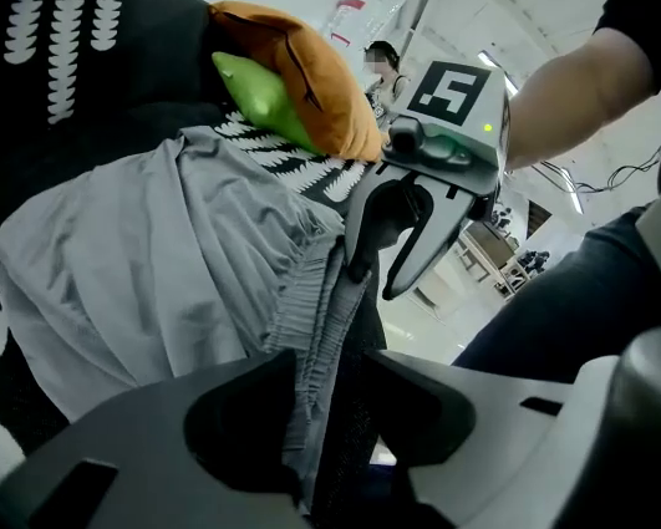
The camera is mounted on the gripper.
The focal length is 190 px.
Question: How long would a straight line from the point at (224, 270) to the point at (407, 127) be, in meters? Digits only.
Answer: 0.169

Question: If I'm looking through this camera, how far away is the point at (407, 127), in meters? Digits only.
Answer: 0.112

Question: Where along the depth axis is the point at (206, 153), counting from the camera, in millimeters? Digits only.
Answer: 177

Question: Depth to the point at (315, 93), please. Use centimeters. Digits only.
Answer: 23.4

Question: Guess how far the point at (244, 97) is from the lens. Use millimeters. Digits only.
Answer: 304

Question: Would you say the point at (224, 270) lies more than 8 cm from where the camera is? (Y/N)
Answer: Y

